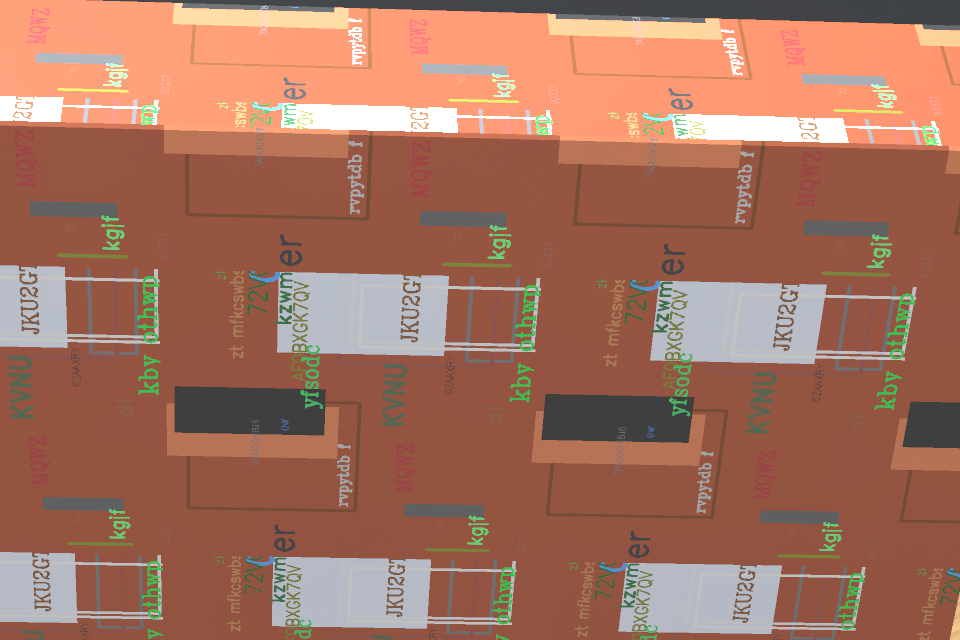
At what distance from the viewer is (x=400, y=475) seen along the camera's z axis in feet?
2.378

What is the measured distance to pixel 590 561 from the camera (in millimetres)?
744

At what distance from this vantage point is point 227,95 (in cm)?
67.2

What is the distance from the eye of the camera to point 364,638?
2.485ft

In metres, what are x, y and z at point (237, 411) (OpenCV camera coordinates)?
(-0.058, 0.022, 0.711)

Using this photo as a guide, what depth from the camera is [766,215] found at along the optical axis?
68.1 cm

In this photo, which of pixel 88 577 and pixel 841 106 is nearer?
pixel 841 106

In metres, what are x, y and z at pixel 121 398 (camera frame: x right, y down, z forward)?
(-0.085, 0.019, 0.707)

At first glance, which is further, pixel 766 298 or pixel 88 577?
pixel 88 577

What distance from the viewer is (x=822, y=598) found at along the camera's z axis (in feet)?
2.477

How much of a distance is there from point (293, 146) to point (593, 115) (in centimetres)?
6.8

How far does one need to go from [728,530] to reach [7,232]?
194mm

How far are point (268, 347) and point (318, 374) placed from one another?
0.56 inches

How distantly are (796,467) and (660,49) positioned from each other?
11.0cm

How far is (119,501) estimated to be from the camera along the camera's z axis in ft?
2.383

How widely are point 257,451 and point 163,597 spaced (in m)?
0.054

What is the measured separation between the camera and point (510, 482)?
727mm

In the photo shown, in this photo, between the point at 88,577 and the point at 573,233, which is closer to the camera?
the point at 573,233

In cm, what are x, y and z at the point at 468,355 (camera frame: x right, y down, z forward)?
(-0.3, 0.8, 70.3)

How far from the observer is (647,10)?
2837 mm

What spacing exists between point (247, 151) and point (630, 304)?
9.8 centimetres
